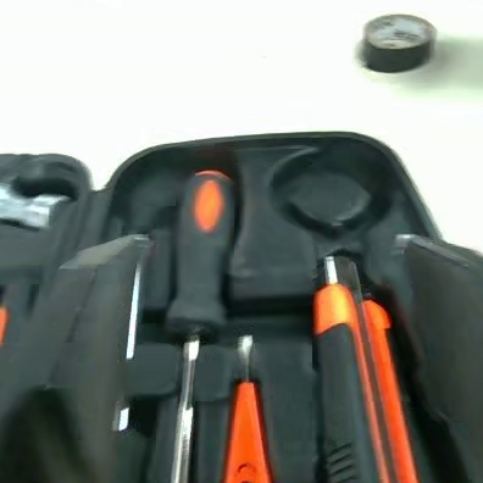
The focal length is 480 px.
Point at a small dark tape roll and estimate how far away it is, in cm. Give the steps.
Location: (399, 42)
Edges: (362, 43), (433, 43)
Size in pixels = 433 - 362 = 71 px
Actual size: about 4.6 cm
Depth = focal length * actual size / size in pixels = 480 * 4.6 / 71 = 31.1 cm
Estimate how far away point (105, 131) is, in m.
0.30
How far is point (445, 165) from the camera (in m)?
0.25
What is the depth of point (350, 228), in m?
0.21
